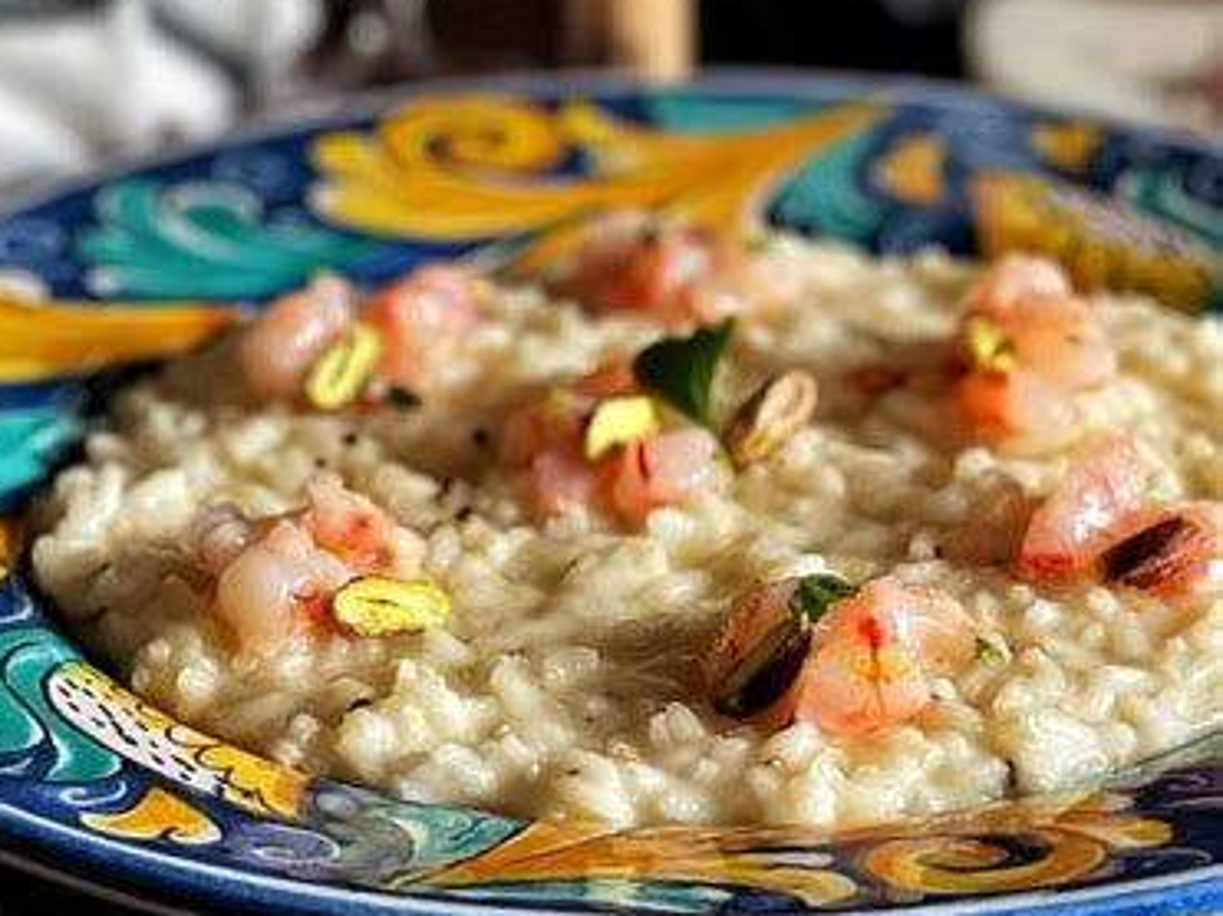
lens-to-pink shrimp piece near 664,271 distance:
719 mm
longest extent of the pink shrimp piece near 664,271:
30 mm
